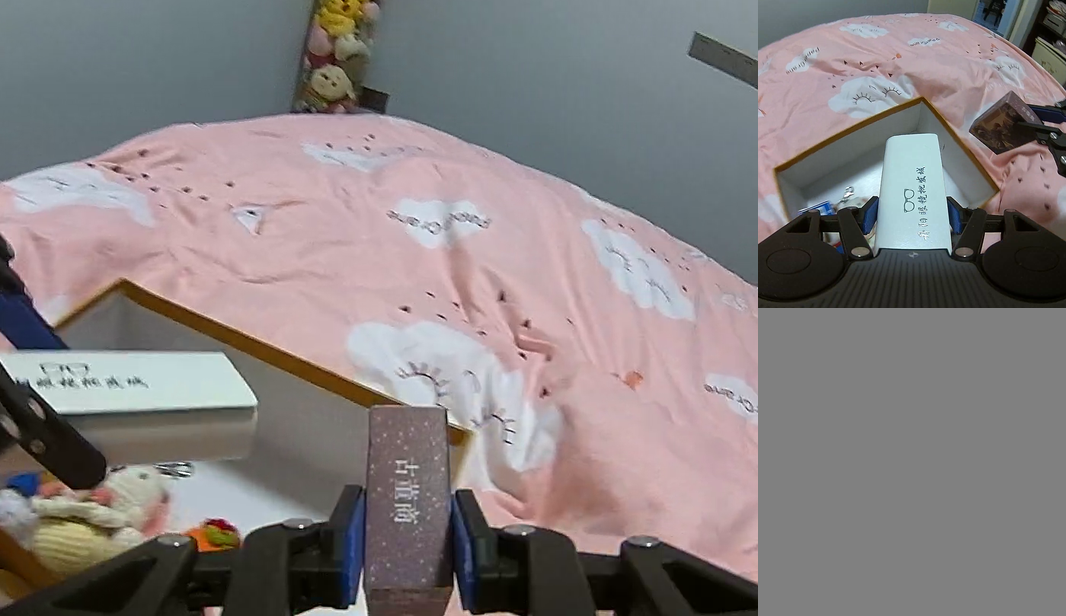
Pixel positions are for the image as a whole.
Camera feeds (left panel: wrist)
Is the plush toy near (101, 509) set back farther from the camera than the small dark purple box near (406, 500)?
yes
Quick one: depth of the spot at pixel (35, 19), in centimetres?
That's 119.0 cm.
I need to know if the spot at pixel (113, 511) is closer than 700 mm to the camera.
yes
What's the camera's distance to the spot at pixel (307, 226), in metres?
The camera is 0.766 m from the spot at pixel (307, 226).
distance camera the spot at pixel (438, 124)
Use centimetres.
Close to 219.4 cm.
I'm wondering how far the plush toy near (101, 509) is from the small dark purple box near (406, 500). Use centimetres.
25.7 cm or so.
